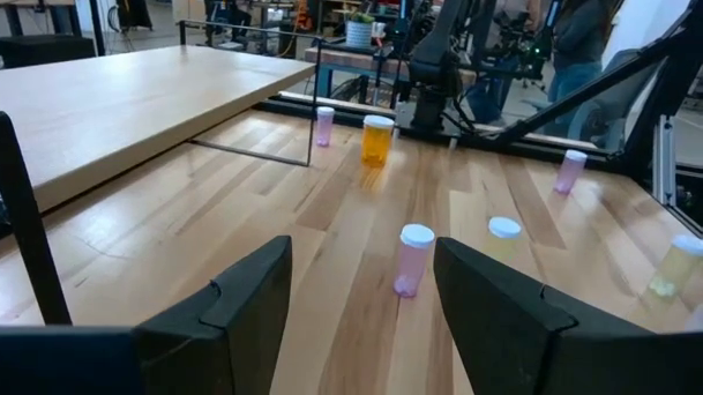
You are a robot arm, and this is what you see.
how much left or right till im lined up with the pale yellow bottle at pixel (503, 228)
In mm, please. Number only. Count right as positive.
138

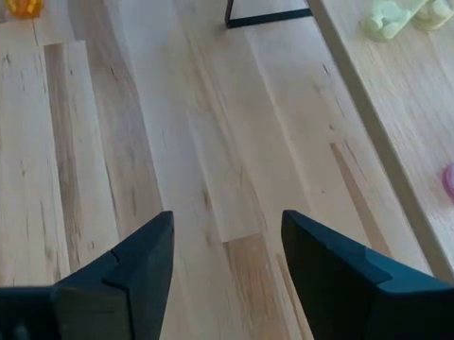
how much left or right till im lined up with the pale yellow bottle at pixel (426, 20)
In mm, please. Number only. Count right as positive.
121

